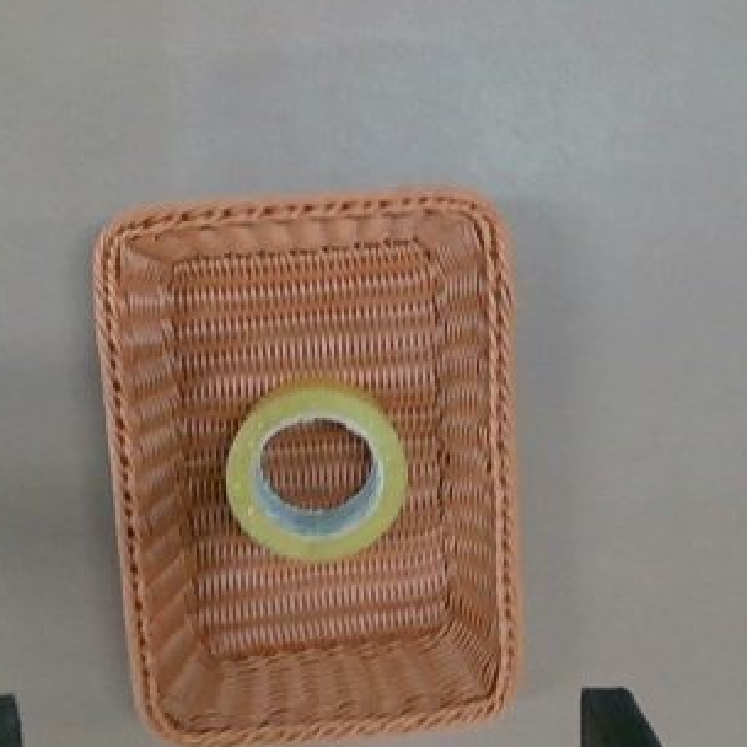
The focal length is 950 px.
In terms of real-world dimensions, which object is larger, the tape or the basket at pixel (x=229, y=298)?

the basket

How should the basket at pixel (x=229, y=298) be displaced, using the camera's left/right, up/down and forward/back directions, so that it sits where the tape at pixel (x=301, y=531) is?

right by 5 cm, then down by 15 cm, then back by 0 cm

